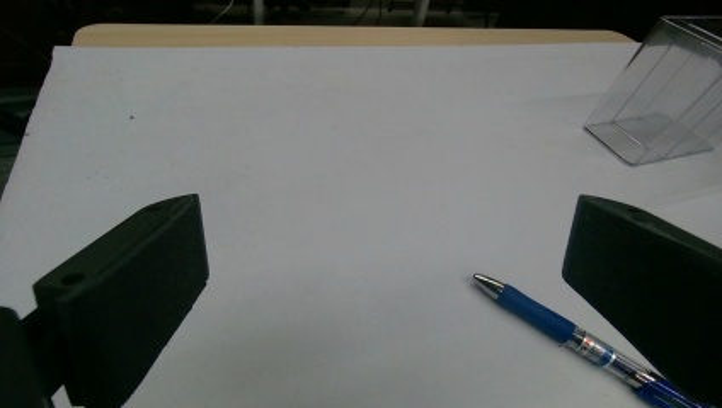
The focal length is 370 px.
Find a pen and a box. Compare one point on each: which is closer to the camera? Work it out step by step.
Pen: at (562, 327), depth ~ 18.9 cm
Box: at (664, 94), depth ~ 29.3 cm
Comparison: 18.9 < 29.3
Closer to the camera: pen
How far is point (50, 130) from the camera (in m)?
0.238
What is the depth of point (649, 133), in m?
0.311
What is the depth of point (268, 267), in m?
0.196
